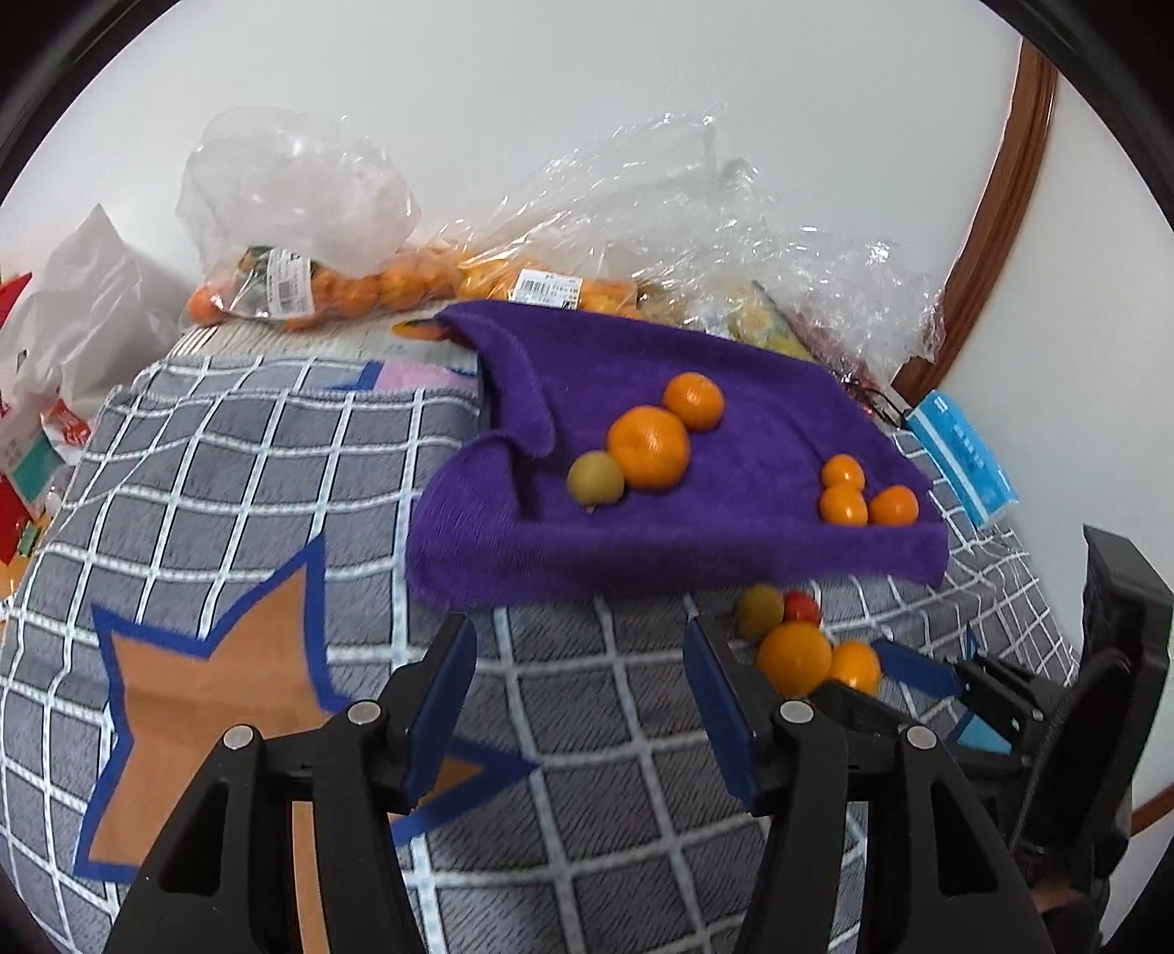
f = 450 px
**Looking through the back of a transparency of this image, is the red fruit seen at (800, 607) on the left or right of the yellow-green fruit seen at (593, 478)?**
left

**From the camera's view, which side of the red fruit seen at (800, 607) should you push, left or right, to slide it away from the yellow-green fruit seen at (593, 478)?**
left

